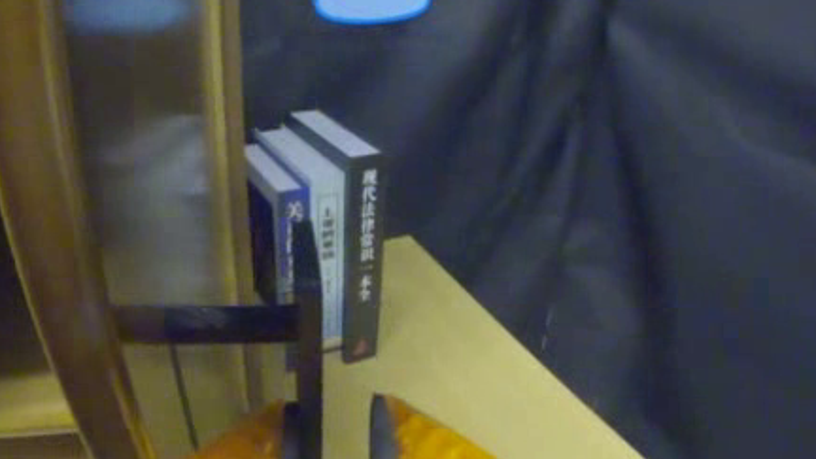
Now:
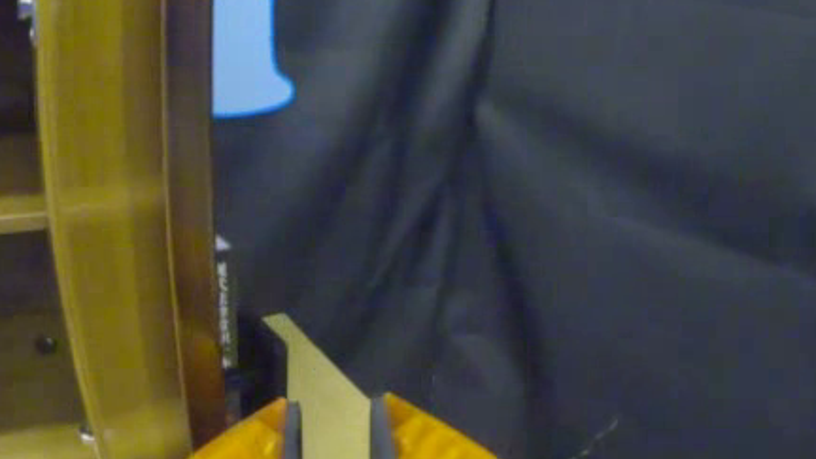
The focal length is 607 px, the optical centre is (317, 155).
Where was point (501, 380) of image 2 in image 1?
[619, 319]
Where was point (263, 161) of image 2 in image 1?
[397, 70]
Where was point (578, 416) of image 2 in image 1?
[698, 355]
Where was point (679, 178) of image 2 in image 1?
[815, 109]
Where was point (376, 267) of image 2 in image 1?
[503, 192]
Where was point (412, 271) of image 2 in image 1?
[537, 198]
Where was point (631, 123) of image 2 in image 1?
[769, 50]
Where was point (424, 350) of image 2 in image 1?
[542, 284]
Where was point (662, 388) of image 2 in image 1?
[785, 328]
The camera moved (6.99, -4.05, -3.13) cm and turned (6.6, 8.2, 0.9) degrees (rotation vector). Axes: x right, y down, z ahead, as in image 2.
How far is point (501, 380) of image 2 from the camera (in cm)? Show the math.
Match in image 1: (619, 319)
Lens distortion: too large to triangulate
Depth by eye ≈ 102.7 cm
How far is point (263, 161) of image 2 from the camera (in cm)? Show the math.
Match in image 1: (397, 70)
Lens distortion: too large to triangulate
Depth by eye ≈ 93.7 cm
